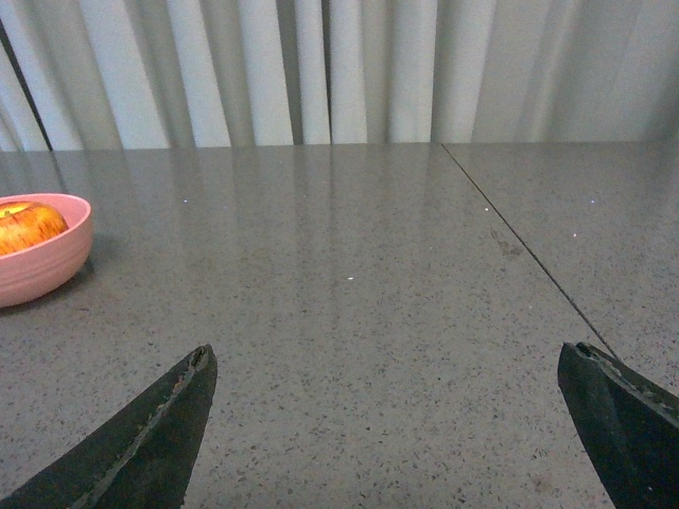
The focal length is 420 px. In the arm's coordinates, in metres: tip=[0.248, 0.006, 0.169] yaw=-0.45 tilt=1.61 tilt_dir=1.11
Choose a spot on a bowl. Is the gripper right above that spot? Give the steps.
Bowl: pixel (32, 270)
Going straight down, the gripper lands: below the picture
Gap right in the picture ≈ -0.237 m
Gap up in the picture ≈ 0.192 m
Picture right, in the arm's axes = (cos(yaw), sin(yaw)) = (cos(-0.45), sin(-0.45)) = (0.900, -0.435)
Picture up, in the arm's axes = (-sin(yaw), cos(yaw)) = (0.435, 0.900)
Move = gap right × picture right + gap up × picture up = -0.237 × (0.900, -0.435) + 0.192 × (0.435, 0.900) = (-0.130, 0.276) m
Target = tip + move = (0.248, 0.006) + (-0.130, 0.276) = (0.118, 0.282) m
Distance to move = √((-0.130)² + 0.276²) = 0.305 m
Lined up (within 0.02 m)? 0.305 ≥ 0.02, so no
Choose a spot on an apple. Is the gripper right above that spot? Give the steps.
Apple: pixel (29, 223)
Going straight down, the gripper lands: below the picture
Gap right in the picture ≈ -0.257 m
Gap up in the picture ≈ 0.231 m
Picture right, in the arm's axes = (cos(yaw), sin(yaw)) = (cos(-0.45), sin(-0.45)) = (0.900, -0.435)
Picture up, in the arm's axes = (-sin(yaw), cos(yaw)) = (0.435, 0.900)
Move = gap right × picture right + gap up × picture up = -0.257 × (0.900, -0.435) + 0.231 × (0.435, 0.900) = (-0.131, 0.320) m
Target = tip + move = (0.248, 0.006) + (-0.131, 0.320) = (0.117, 0.326) m
Distance to move = √((-0.131)² + 0.320²) = 0.346 m
Lined up (within 0.02 m)? 0.346 ≥ 0.02, so no
